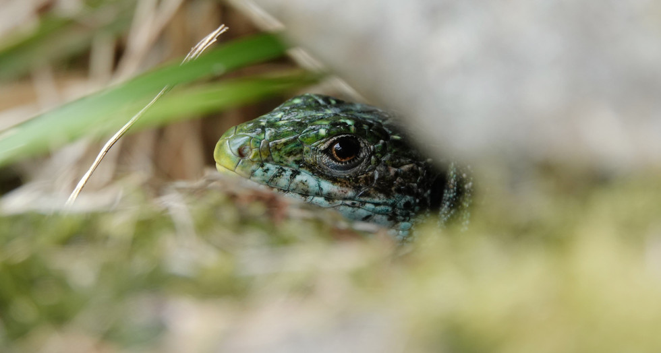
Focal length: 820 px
Input: How far does the camera sit from the thin dry grass stem at [137, 116]? [centimetres]
Output: 9.1
